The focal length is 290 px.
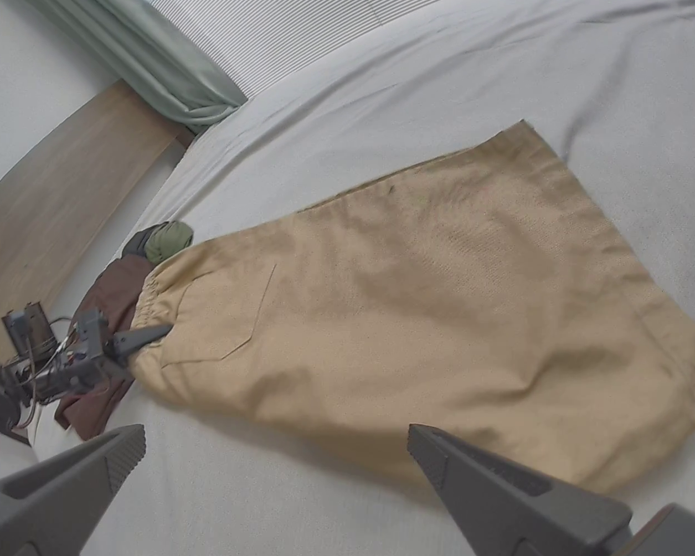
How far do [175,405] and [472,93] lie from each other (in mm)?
498

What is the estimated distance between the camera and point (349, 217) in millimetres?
273

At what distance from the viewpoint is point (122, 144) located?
856mm

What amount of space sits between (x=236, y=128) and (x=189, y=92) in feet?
1.51

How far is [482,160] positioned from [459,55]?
308 mm

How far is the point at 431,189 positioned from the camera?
0.791 ft

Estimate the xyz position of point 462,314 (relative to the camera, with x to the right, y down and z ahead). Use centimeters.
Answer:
(7.5, 2.3, 18.4)

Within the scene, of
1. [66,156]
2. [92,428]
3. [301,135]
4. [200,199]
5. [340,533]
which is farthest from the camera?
[66,156]

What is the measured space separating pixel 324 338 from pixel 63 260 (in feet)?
3.21

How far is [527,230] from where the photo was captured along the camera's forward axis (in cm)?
19.1

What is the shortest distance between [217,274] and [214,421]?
159 millimetres

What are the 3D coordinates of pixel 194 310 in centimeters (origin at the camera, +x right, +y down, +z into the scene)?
(-15.8, 3.5, 26.9)

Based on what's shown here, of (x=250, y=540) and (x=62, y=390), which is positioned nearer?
(x=250, y=540)

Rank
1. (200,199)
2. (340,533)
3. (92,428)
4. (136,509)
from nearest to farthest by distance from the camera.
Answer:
(340,533) → (136,509) → (92,428) → (200,199)

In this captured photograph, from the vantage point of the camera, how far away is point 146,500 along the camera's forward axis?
0.19 m

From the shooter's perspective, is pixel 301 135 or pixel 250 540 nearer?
pixel 250 540

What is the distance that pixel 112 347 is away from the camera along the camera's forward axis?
0.25m

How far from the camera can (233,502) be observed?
0.543 ft

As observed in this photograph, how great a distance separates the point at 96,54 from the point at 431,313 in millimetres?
1596

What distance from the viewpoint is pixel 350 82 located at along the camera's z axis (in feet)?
1.76

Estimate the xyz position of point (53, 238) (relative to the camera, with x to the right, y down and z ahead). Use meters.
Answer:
(-0.919, -0.136, 0.604)

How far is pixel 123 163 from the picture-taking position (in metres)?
0.86

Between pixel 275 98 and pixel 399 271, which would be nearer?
pixel 399 271
